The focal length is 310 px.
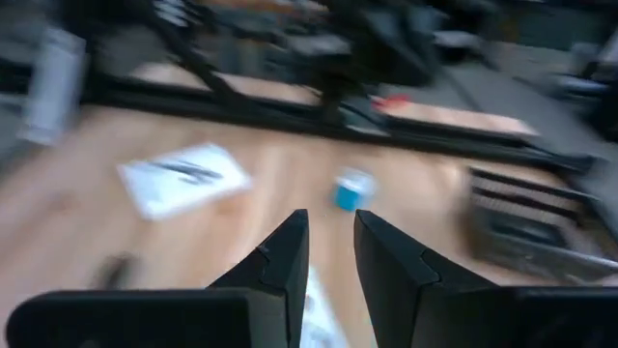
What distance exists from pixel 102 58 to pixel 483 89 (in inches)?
134.83

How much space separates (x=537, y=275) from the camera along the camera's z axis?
1.073 ft

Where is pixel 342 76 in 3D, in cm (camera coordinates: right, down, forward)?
(4.9, -13.6, 44.3)

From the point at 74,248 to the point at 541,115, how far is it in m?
3.473

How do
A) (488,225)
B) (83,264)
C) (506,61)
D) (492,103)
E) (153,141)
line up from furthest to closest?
(506,61) > (492,103) > (153,141) > (488,225) > (83,264)

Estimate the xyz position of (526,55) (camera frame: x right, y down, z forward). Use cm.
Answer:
(270.6, -145.4, 385.6)

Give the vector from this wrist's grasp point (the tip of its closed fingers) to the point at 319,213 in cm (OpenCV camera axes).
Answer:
(0.3, 2.7, 25.5)

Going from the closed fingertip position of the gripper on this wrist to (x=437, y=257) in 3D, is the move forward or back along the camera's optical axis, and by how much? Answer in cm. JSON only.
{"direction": "back", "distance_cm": 3.9}

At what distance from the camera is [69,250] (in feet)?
0.932

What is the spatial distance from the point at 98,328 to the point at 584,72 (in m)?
4.255

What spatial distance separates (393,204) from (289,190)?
0.427 ft

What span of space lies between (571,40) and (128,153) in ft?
15.235

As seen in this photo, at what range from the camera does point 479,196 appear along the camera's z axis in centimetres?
38.6

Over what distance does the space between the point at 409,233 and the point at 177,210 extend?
0.256m

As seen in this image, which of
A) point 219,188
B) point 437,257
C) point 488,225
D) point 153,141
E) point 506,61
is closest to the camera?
point 437,257

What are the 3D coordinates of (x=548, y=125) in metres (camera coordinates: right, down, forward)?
(2.061, -0.412, 2.667)

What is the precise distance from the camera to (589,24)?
10.918 feet

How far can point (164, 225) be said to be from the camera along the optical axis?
1.052ft

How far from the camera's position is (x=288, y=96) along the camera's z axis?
56.3cm

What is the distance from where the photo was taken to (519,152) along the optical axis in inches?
19.87

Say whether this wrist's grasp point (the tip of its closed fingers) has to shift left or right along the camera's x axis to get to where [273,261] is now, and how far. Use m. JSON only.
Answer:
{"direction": "left", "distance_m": 0.018}

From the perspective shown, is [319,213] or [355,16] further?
[319,213]

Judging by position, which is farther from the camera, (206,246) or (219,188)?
(219,188)

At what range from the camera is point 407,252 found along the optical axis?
2.85 inches

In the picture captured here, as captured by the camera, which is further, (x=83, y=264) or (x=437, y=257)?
(x=83, y=264)

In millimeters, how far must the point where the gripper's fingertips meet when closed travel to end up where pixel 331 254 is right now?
220

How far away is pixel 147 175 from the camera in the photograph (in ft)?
1.168
